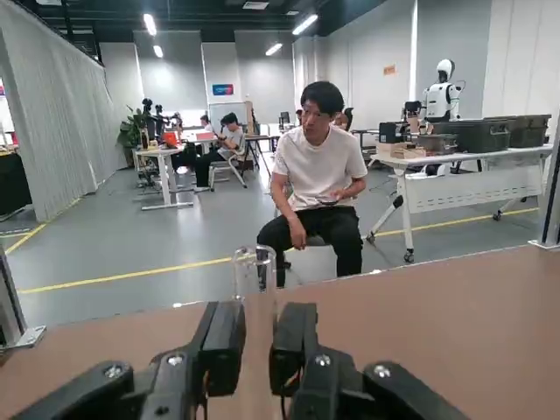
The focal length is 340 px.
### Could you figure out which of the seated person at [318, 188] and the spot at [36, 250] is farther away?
The spot at [36, 250]

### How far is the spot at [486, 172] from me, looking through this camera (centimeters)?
261.9 cm

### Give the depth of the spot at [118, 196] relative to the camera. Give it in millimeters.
5176 mm

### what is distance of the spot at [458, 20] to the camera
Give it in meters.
4.415 m

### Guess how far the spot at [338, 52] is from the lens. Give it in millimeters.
6690 mm

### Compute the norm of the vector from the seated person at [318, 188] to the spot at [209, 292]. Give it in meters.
1.086 m

